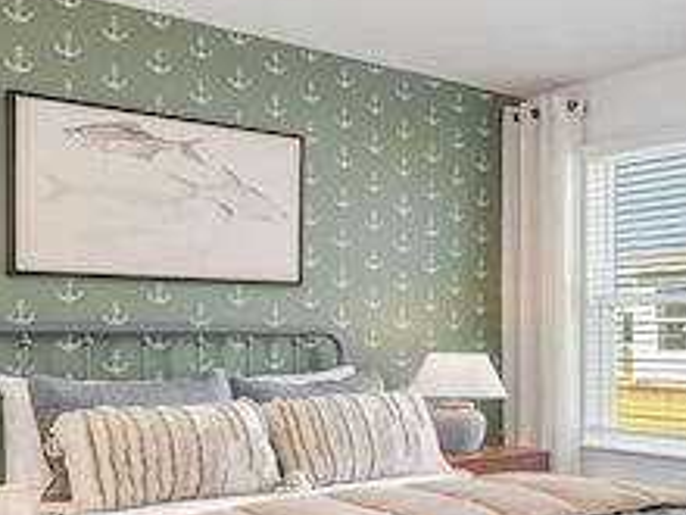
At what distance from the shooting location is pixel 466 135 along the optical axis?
4.99 m

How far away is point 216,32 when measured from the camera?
4184mm

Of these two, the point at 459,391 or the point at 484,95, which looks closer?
the point at 459,391

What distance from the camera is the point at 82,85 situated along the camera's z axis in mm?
3842

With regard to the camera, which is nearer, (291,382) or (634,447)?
(291,382)

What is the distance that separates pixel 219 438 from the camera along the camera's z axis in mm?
3123

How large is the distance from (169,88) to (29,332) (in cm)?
110

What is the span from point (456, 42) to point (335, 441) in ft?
6.16

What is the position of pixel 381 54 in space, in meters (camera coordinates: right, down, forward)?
(0.19, -0.89, 4.53)

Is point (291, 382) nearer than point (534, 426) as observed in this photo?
Yes

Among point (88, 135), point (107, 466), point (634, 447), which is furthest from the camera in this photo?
point (634, 447)

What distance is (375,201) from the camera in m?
4.64

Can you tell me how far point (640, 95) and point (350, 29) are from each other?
4.65 feet

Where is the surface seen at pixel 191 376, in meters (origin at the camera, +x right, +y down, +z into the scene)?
(-0.59, 0.48, 3.96)

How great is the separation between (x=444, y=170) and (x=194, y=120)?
1.36 m

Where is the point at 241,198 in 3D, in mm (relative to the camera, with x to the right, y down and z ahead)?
(-401, -231, 4149)

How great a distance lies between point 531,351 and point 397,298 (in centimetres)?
75

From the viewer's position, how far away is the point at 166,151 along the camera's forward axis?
3.97 m

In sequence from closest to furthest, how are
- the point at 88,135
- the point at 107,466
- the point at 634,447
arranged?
1. the point at 107,466
2. the point at 88,135
3. the point at 634,447

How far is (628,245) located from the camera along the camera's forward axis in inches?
183

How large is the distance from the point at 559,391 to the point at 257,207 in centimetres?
171

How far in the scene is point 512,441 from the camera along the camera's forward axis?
4.84 m

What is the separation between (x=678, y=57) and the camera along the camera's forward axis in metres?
4.41
